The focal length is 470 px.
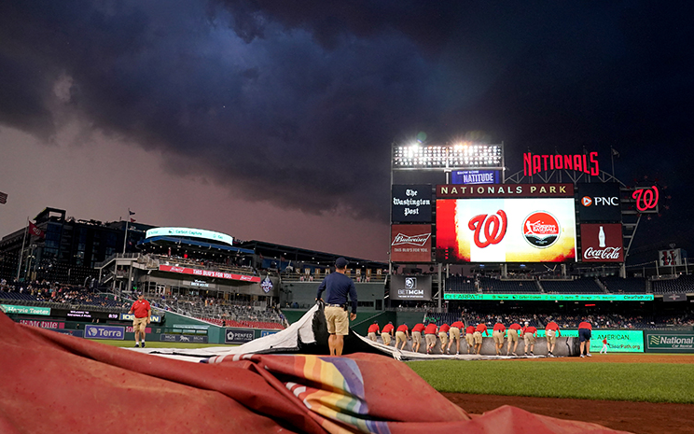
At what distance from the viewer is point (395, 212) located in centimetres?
4109

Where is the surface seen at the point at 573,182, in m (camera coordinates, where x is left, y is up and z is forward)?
(-19.45, 2.96, 40.18)

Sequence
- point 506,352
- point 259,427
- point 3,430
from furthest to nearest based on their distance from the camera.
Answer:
point 506,352 → point 259,427 → point 3,430

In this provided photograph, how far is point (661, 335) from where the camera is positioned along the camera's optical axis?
29233 millimetres

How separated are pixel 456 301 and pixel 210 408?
43.4 m

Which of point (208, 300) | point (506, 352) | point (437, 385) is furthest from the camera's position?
point (208, 300)

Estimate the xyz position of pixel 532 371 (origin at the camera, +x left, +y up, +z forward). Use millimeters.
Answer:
(-3857, -3208, 9731)

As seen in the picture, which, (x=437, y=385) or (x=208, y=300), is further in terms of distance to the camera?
(x=208, y=300)

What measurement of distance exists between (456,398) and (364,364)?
151 inches

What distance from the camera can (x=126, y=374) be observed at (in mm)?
1878

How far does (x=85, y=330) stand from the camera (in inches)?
923

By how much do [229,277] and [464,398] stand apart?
4751 cm

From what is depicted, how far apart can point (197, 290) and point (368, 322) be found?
2054 cm

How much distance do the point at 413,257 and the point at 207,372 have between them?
3871cm

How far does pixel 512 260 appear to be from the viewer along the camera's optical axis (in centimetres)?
3819

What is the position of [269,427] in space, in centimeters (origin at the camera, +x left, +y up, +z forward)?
(31, -85, 189)

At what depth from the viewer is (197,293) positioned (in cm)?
5024

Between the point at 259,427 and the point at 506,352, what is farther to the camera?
the point at 506,352

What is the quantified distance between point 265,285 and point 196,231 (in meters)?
12.7

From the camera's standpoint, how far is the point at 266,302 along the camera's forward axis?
51037 millimetres

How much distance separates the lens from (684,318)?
123ft

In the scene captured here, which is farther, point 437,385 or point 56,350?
point 437,385

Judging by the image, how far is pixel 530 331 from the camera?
64.1 feet
